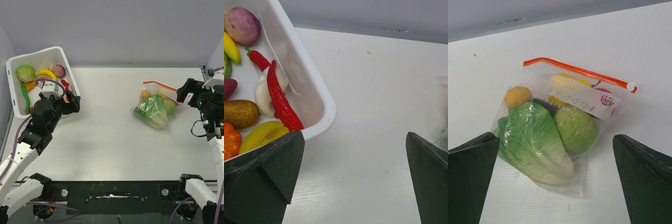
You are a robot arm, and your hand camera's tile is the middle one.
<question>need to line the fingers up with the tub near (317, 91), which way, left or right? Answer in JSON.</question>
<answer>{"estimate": "left"}</answer>
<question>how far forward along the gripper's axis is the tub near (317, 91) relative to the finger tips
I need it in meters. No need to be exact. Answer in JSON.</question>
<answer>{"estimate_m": 0.13}</answer>
